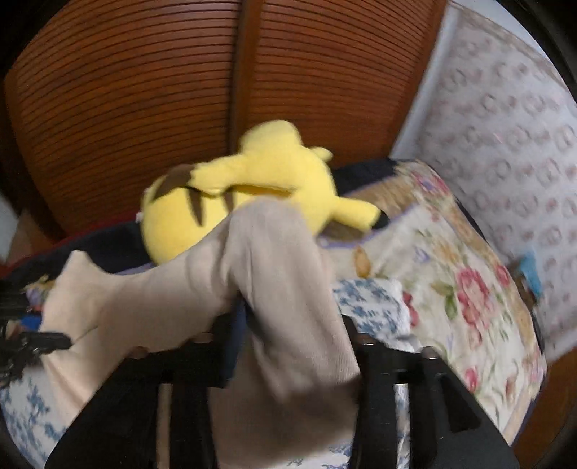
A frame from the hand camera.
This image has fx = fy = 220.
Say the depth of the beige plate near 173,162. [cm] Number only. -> no beige plate in view
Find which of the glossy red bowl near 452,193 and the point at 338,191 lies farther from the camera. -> not in this picture
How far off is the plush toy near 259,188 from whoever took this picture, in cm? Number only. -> 38.3
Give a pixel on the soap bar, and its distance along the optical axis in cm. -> not in frame
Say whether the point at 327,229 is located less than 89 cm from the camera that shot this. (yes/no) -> yes
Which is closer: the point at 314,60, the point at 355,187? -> point at 314,60
